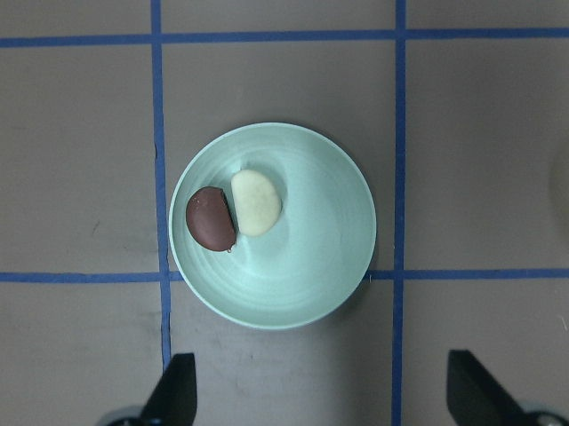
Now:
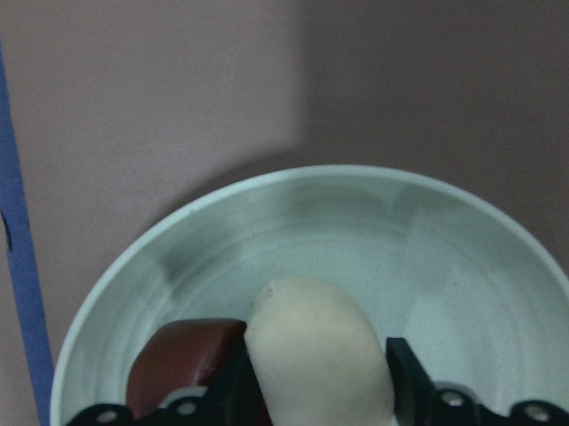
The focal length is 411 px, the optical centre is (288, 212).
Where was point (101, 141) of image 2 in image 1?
[193, 118]
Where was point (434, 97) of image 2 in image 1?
[313, 104]
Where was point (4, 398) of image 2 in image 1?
[145, 219]
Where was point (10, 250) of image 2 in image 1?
[156, 158]
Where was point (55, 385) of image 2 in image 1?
[173, 198]
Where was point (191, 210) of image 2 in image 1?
[223, 137]
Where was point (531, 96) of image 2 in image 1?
[350, 104]
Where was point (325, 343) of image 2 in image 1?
[267, 183]
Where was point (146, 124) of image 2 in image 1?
[209, 113]
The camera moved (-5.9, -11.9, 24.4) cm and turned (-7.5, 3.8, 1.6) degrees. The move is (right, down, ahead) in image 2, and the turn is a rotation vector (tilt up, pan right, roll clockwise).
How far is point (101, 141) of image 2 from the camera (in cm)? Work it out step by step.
Same point in image 1: (193, 118)
Lens distortion: small
Without the rotation = (193, 118) rotated by (7.5, -3.8, -1.6) degrees = (156, 60)
Shift in y = 60 - 141 = -81 px
Pixels from centre = 60 - 212 = -152 px
Depth = (focal length · move down - pixels from centre · move ahead) / shift = (411 · (-11.9) - (-152) · 24.4) / (-81) = (-4890.9 - (-3708.8)) / (-81) = -1182.1 / (-81) = 14.6 cm
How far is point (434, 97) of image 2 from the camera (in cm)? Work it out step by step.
Same point in image 1: (313, 104)
Lens distortion: small
Without the rotation = (313, 104) rotated by (7.5, -3.8, -1.6) degrees = (282, 44)
Shift in x = 282 - 434 = -152 px
Pixels from centre = 282 - 288 = -6 px
Depth = (focal length · move right - pixels from centre · move ahead) / shift = (411 · (-5.9) - (-6) · 24.4) / (-152) = (-2424.9 - (-146.4)) / (-152) = -2278.5 / (-152) = 15.0 cm
